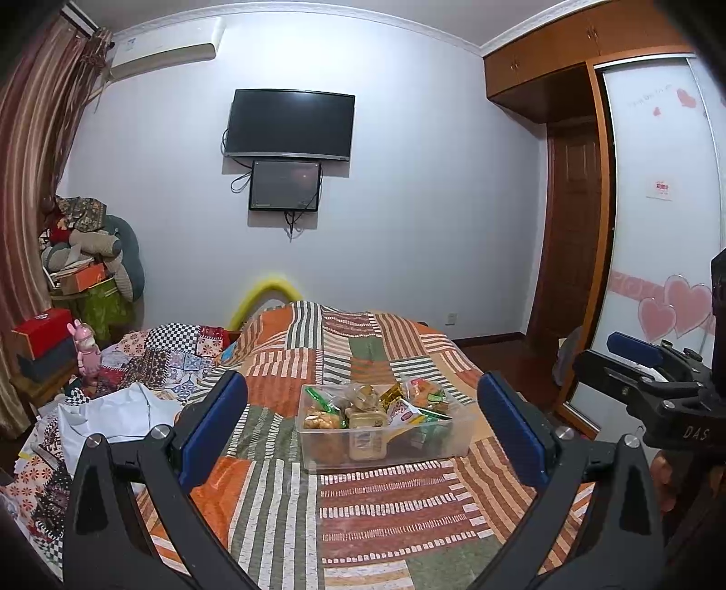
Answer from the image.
Q: distance between pixel (x=393, y=477) and the patchwork quilt at (x=394, y=504)? [cm] No need to be exact. Leave out the unit.
5

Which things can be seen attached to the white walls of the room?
Two black screens and an air conditioner

Of the patchwork quilt at (x=394, y=504) and pixel (x=164, y=225), which sits deeper in the scene?
pixel (x=164, y=225)

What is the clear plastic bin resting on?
A bed with a striped, patchwork-style cover

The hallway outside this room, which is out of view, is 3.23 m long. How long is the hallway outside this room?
3.23 m

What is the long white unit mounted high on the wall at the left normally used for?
It is used to cool or heat the air in a room.

So how far away from us is pixel (x=354, y=376) in this picture? [cm] No need to be exact. Leave out the unit.
70

